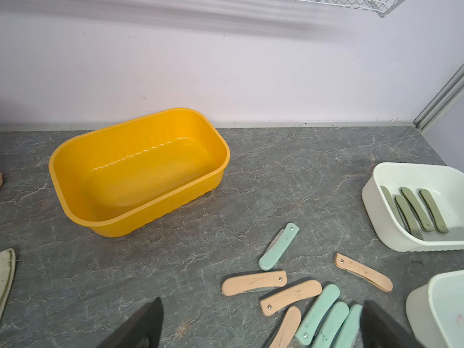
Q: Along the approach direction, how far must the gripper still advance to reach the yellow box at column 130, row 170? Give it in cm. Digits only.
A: 30.7
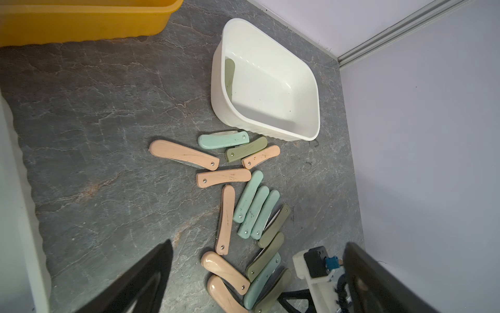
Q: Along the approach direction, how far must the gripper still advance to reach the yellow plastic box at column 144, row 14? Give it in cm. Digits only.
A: 18.1
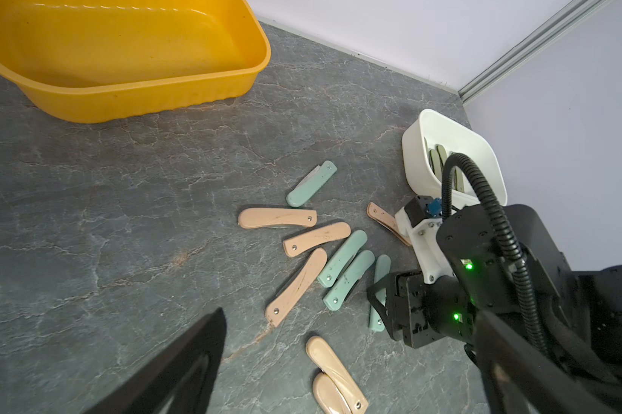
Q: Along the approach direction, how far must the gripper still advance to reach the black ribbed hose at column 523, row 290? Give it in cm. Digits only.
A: 4.4
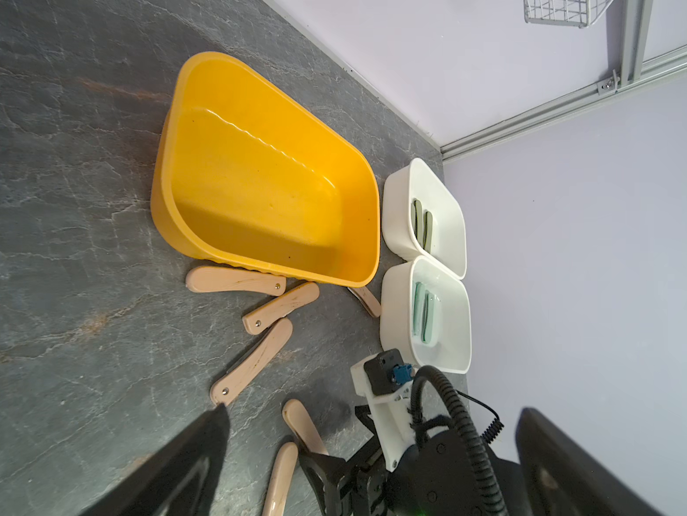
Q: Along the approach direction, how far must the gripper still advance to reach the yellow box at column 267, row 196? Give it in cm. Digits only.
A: 26.5
